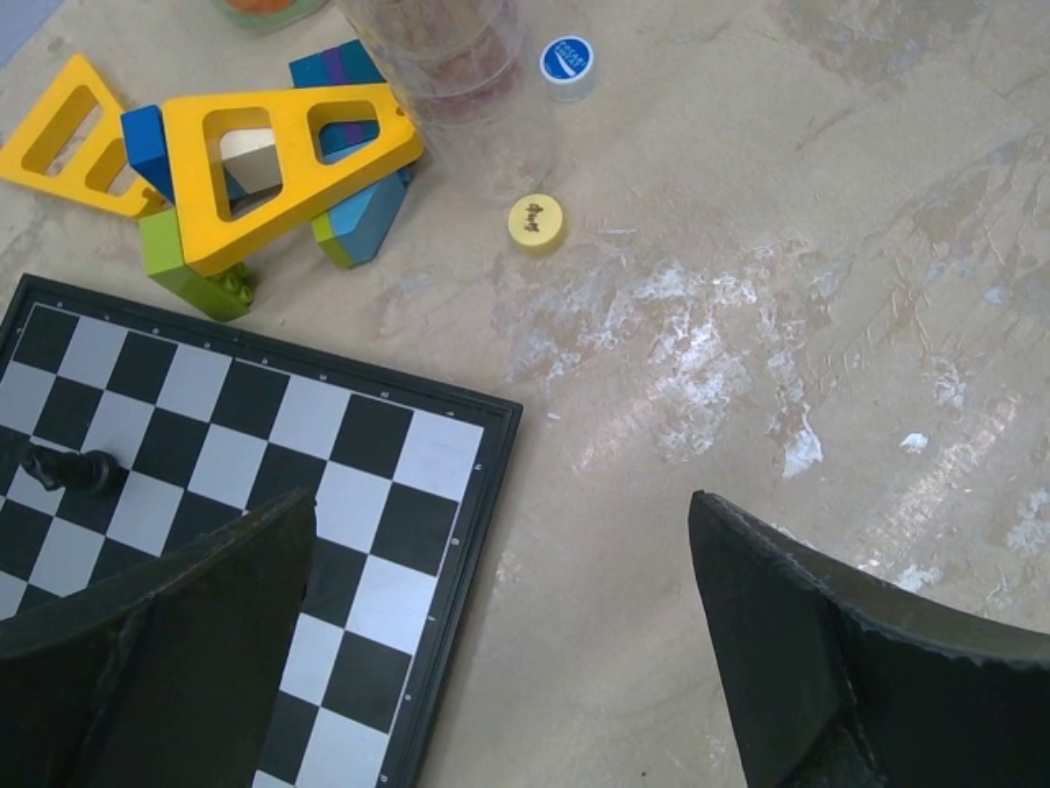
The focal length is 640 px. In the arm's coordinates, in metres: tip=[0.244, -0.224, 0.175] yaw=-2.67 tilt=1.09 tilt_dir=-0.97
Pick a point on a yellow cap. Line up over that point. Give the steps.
Yellow cap: pixel (537, 217)
Where the gripper would land: (593, 529)
Offset right in the picture ≈ -0.023 m
Offset up in the picture ≈ 0.155 m
Picture right, in the arm's axes = (cos(yaw), sin(yaw)) = (cos(-2.67), sin(-2.67)) = (-0.891, -0.454)
Picture up, in the arm's axes = (-sin(yaw), cos(yaw)) = (0.454, -0.891)
Move = offset right · picture right + offset up · picture up = -0.023 · (-0.891, -0.454) + 0.155 · (0.454, -0.891) = (0.091, -0.128) m
Goal = tip + move = (0.244, -0.224) + (0.091, -0.128) = (0.335, -0.352) m
Length of the move = √(0.091² + (-0.128)²) = 0.157 m
Already lined up (within 0.02 m)? 0.157 ≥ 0.02, so no
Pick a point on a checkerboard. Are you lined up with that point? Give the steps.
Checkerboard: pixel (220, 419)
Where the gripper would land: (593, 529)
Offset right in the picture ≈ -0.187 m
Offset up in the picture ≈ 0.055 m
Picture right, in the arm's axes = (cos(yaw), sin(yaw)) = (cos(-2.67), sin(-2.67)) = (-0.891, -0.454)
Picture up, in the arm's axes = (-sin(yaw), cos(yaw)) = (0.454, -0.891)
Move = offset right · picture right + offset up · picture up = -0.187 · (-0.891, -0.454) + 0.055 · (0.454, -0.891) = (0.192, 0.036) m
Goal = tip + move = (0.244, -0.224) + (0.192, 0.036) = (0.436, -0.188) m
Length of the move = √(0.192² + 0.036²) = 0.195 m
Lined up (within 0.02 m)? 0.195 ≥ 0.02, so no
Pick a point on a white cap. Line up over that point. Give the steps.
White cap: pixel (566, 61)
Where the gripper would land: (593, 529)
Offset right in the picture ≈ -0.005 m
Offset up in the picture ≈ 0.241 m
Picture right, in the arm's axes = (cos(yaw), sin(yaw)) = (cos(-2.67), sin(-2.67)) = (-0.891, -0.454)
Picture up, in the arm's axes = (-sin(yaw), cos(yaw)) = (0.454, -0.891)
Move = offset right · picture right + offset up · picture up = -0.005 · (-0.891, -0.454) + 0.241 · (0.454, -0.891) = (0.114, -0.212) m
Goal = tip + move = (0.244, -0.224) + (0.114, -0.212) = (0.358, -0.436) m
Length of the move = √(0.114² + (-0.212)²) = 0.241 m
Already lined up (within 0.02 m)? 0.241 ≥ 0.02, so no
